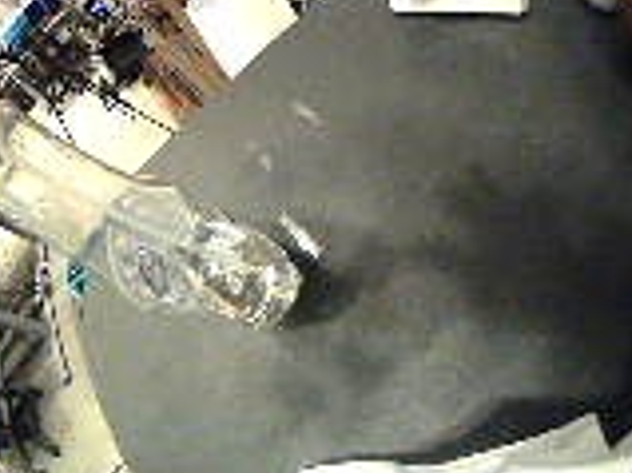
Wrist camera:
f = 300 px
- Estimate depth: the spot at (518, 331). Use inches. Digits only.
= 6.9
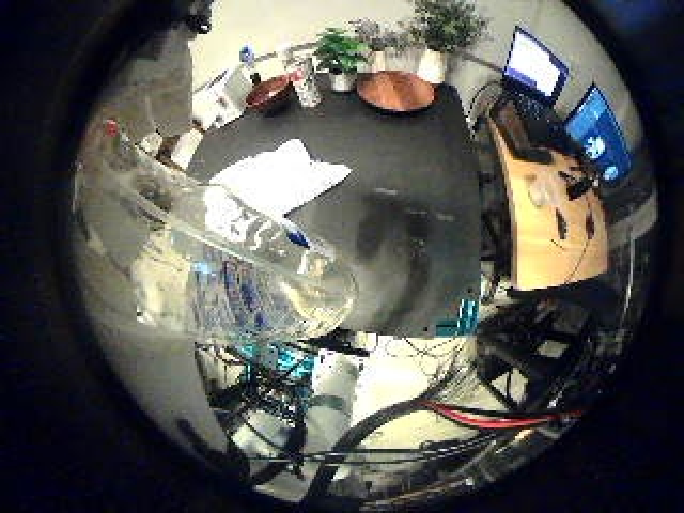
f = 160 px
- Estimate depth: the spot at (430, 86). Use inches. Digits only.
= 17.1
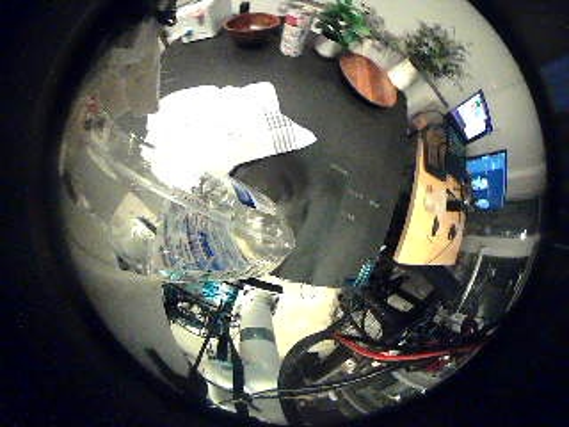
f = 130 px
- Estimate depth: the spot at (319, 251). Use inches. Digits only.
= 12.6
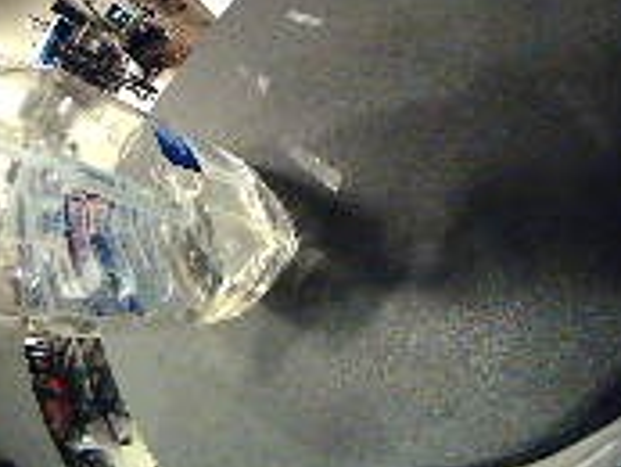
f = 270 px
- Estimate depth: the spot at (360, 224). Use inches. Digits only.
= 5.2
